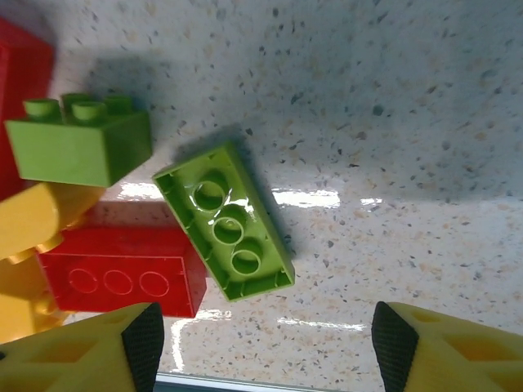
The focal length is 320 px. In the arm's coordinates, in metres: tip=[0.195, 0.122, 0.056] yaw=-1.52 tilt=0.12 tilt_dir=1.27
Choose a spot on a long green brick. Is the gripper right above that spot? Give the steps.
Long green brick: pixel (225, 220)
Going straight down, the gripper lands at: (278, 245)
Error right in the picture ≈ -0.022 m
Error up in the picture ≈ 0.010 m
Picture right, in the arm's axes = (cos(yaw), sin(yaw)) = (cos(-1.52), sin(-1.52)) = (0.051, -0.999)
Picture up, in the arm's axes = (-sin(yaw), cos(yaw)) = (0.999, 0.051)
Move = error right · picture right + error up · picture up = -0.022 · (0.051, -0.999) + 0.010 · (0.999, 0.051) = (0.009, 0.022) m
Goal = tip + move = (0.195, 0.122) + (0.009, 0.022) = (0.204, 0.144) m
Length of the move = √(0.009² + 0.022²) = 0.024 m
Lined up (within 0.02 m)? 0.024 ≥ 0.02, so no
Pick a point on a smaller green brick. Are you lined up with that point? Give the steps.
Smaller green brick: pixel (82, 151)
Going straight down, the gripper lands at: (278, 245)
Error right in the picture ≈ -0.058 m
Error up in the picture ≈ 0.044 m
Picture right, in the arm's axes = (cos(yaw), sin(yaw)) = (cos(-1.52), sin(-1.52)) = (0.051, -0.999)
Picture up, in the arm's axes = (-sin(yaw), cos(yaw)) = (0.999, 0.051)
Move = error right · picture right + error up · picture up = -0.058 · (0.051, -0.999) + 0.044 · (0.999, 0.051) = (0.041, 0.060) m
Goal = tip + move = (0.195, 0.122) + (0.041, 0.060) = (0.236, 0.182) m
Length of the move = √(0.041² + 0.060²) = 0.073 m
Lined up (within 0.02 m)? 0.073 ≥ 0.02, so no
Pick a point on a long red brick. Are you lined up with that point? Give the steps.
Long red brick: pixel (118, 282)
Going straight down, the gripper lands at: (278, 245)
Error right in the picture ≈ -0.064 m
Error up in the picture ≈ -0.014 m
Picture right, in the arm's axes = (cos(yaw), sin(yaw)) = (cos(-1.52), sin(-1.52)) = (0.051, -0.999)
Picture up, in the arm's axes = (-sin(yaw), cos(yaw)) = (0.999, 0.051)
Move = error right · picture right + error up · picture up = -0.064 · (0.051, -0.999) + (-0.014) · (0.999, 0.051) = (-0.017, 0.063) m
Goal = tip + move = (0.195, 0.122) + (-0.017, 0.063) = (0.178, 0.185) m
Length of the move = √((-0.017)² + 0.063²) = 0.065 m
Lined up (within 0.02 m)? 0.065 ≥ 0.02, so no
